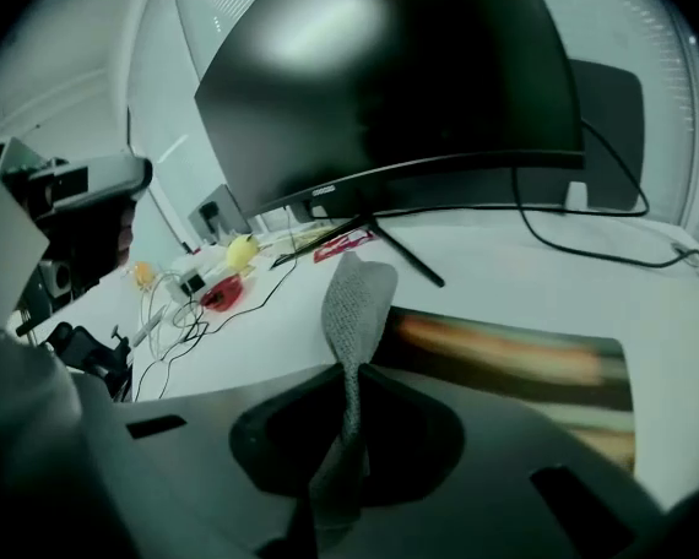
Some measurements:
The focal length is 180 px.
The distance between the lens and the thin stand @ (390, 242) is 0.274 m.
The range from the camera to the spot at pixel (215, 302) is 0.307 m.
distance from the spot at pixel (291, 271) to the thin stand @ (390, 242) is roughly 0.191 m
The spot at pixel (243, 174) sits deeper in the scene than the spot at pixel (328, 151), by 0.123 m.
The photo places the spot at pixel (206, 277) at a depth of 0.420 m.
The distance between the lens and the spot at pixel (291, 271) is 0.342 m.
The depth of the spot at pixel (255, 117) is 0.230 m.
